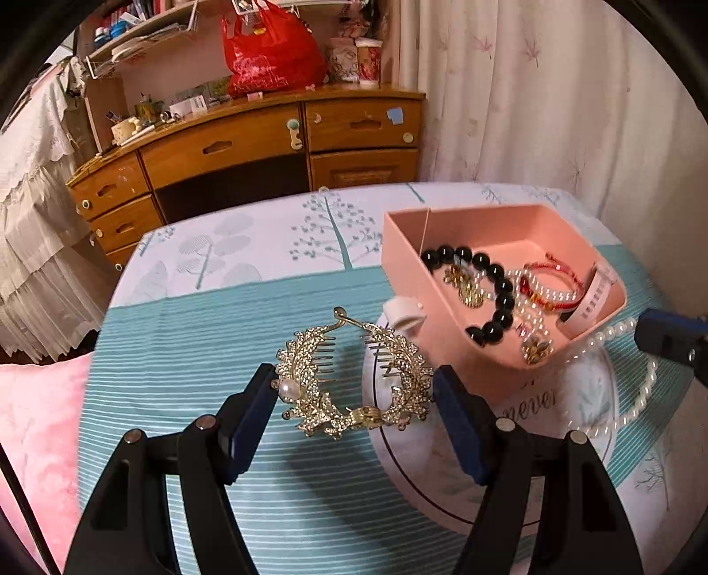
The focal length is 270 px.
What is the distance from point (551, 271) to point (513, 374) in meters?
0.158

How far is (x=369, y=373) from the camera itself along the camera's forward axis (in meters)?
0.156

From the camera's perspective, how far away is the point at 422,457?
0.401 feet

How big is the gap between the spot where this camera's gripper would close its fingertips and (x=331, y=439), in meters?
0.041

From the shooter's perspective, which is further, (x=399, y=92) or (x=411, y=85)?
(x=411, y=85)

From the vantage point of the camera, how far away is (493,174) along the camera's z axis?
1.563 ft

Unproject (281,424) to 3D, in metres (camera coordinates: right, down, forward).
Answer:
(-0.039, 0.069, 0.136)

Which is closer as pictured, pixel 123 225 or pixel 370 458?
pixel 370 458

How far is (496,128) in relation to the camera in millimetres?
408

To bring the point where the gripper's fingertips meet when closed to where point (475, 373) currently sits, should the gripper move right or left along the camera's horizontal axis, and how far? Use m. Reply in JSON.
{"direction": "right", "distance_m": 0.060}

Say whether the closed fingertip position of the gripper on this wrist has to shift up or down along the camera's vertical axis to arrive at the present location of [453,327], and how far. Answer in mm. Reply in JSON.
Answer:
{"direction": "up", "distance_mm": 21}

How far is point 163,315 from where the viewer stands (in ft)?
0.607

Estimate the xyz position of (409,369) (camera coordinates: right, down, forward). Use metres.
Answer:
(0.027, 0.033, 0.125)

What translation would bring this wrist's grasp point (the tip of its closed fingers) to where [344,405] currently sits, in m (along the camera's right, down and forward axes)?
(-0.004, 0.024, 0.013)

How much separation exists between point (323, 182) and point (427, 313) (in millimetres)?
722

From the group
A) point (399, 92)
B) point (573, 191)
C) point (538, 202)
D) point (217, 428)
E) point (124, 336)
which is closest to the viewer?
point (217, 428)

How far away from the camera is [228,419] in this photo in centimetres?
7.6

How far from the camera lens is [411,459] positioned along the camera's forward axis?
122mm

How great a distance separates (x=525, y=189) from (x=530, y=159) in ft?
0.622

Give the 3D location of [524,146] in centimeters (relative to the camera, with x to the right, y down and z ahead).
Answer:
(35.0, -31.2, 40.6)

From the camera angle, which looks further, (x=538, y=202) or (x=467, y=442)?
(x=538, y=202)

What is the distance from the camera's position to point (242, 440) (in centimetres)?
7.3

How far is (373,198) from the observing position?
284 mm

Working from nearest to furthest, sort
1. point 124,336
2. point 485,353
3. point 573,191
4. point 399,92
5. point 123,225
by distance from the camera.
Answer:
point 485,353
point 124,336
point 573,191
point 399,92
point 123,225

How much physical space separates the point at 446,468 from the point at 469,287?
126mm

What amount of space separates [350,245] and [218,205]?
0.705m

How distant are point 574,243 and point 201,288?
13.09 inches
